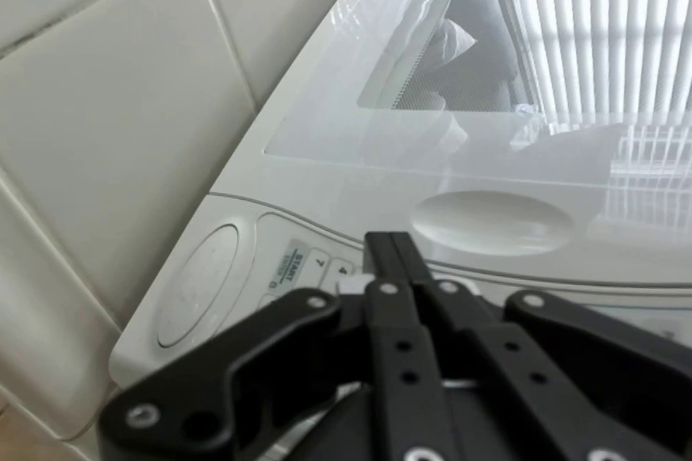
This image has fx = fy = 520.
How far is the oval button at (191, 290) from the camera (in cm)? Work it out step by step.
Actual size ≈ 6.3 cm
Endpoints: (158, 341), (234, 227)
Size in the image = √((234 − 158)² + (341 − 227)²) = 137 px
Depth = focal length × actual size ÷ size in the image = 520 × 6.3 ÷ 137 = 23.9 cm
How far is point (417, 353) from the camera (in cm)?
9.4
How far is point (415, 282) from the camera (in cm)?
13.3
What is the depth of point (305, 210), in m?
0.242
